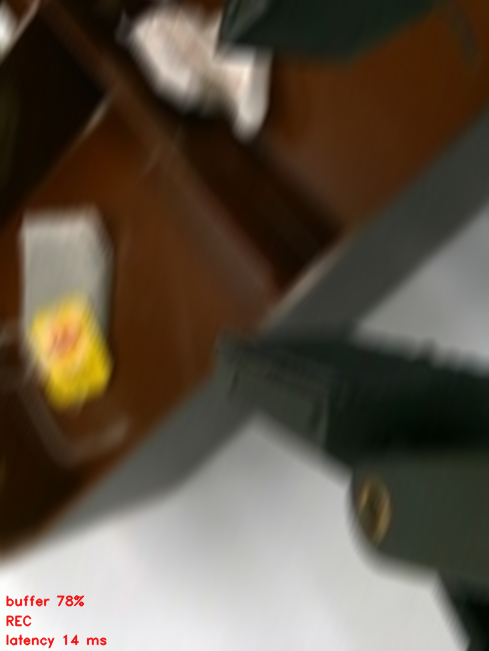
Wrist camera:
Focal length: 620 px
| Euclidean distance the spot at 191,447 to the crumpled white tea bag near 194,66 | 111 mm |
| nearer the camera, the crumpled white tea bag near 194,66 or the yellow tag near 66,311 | the crumpled white tea bag |
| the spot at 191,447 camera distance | 178 mm |
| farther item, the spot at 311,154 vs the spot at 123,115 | the spot at 123,115 |
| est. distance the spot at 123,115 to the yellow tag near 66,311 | 74 mm |
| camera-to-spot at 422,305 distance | 175 mm |
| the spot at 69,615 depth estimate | 233 mm |
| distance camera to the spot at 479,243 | 167 mm |
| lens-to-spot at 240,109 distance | 176 mm |
